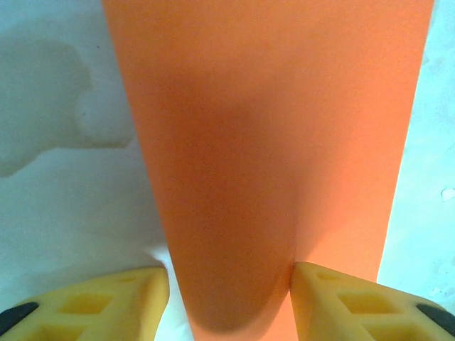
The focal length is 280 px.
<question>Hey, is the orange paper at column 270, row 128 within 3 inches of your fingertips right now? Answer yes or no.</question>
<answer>yes</answer>
